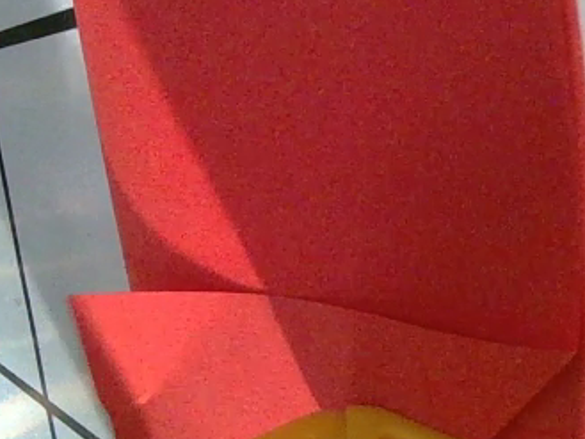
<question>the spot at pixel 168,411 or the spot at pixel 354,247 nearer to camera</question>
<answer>The spot at pixel 354,247.</answer>
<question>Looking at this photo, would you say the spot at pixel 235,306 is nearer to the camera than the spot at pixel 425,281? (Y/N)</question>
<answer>N.</answer>
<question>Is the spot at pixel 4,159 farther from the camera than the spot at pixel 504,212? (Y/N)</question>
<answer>Y.</answer>
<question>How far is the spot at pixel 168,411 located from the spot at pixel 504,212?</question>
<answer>89 millimetres.</answer>
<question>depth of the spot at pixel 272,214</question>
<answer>96 millimetres.</answer>
